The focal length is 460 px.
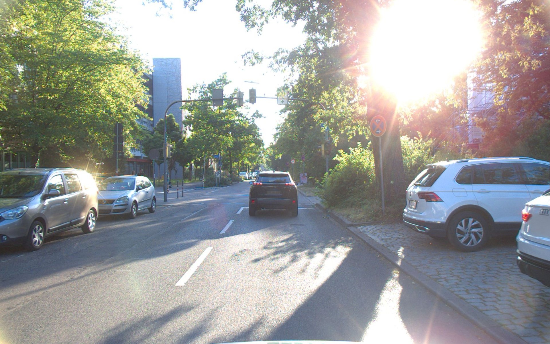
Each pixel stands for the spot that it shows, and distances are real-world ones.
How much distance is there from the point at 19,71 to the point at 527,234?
13.6m

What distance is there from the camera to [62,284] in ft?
21.9

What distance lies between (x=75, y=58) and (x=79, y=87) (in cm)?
221

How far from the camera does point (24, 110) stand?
19815mm

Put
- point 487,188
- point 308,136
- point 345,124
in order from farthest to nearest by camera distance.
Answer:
point 308,136, point 345,124, point 487,188

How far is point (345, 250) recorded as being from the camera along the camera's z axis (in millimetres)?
9341

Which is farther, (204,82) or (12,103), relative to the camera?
(204,82)

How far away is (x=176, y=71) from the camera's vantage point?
78.5 meters

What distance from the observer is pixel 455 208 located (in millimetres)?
8468

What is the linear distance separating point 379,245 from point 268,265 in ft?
10.5

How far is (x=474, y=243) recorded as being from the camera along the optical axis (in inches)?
316

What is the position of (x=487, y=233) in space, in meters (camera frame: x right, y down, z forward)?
(3.80, 1.12, 8.46)

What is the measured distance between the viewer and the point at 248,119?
5452 cm

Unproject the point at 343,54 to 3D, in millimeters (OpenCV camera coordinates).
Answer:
(1400, -2421, 10208)

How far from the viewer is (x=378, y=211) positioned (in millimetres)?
13716

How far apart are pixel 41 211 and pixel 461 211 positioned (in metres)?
8.68

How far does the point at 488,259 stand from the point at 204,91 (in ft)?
163

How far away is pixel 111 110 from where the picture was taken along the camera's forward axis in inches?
919

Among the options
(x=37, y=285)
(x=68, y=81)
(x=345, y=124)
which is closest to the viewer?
(x=37, y=285)

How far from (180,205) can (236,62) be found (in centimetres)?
1057

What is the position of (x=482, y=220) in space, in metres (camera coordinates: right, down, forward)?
(3.50, 0.84, 7.96)

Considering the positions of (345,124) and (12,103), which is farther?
(345,124)

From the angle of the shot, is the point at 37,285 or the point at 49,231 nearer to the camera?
the point at 37,285
